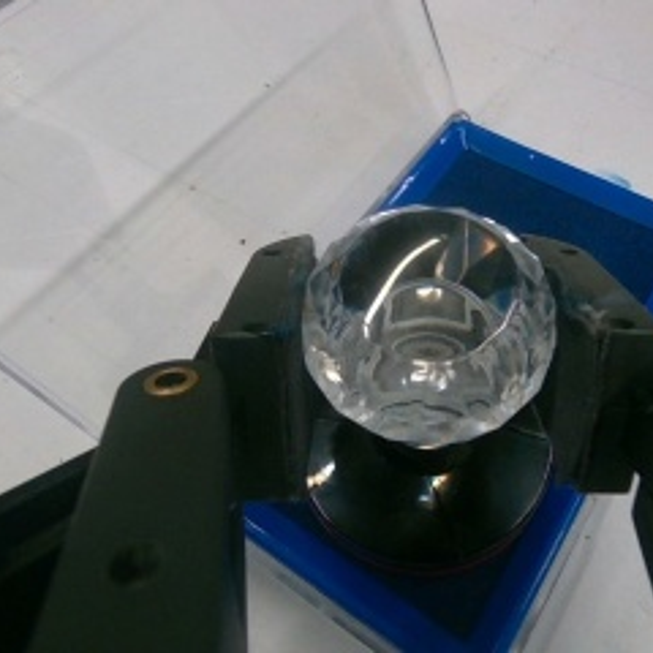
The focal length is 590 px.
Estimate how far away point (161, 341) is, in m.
0.17
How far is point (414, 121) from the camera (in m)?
0.21
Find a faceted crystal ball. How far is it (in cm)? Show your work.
Pixel: (428, 311)
Endpoints: (303, 327), (553, 327)
Size in the image = 553 - 303 = 250 px
Real size ≈ 3.7 cm
Distance = focal length · real size / size in the image = 590 · 3.7 / 250 = 8.7 cm
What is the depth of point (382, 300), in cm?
9.0
